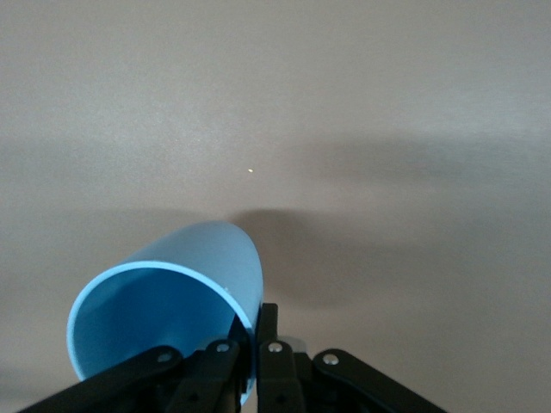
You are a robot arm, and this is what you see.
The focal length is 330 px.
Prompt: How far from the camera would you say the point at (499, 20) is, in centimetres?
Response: 23.0

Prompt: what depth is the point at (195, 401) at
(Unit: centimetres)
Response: 8.8

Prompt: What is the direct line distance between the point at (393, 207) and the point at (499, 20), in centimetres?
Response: 14.8

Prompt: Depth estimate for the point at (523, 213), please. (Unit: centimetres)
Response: 25.5

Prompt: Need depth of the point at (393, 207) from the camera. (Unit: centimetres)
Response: 25.9

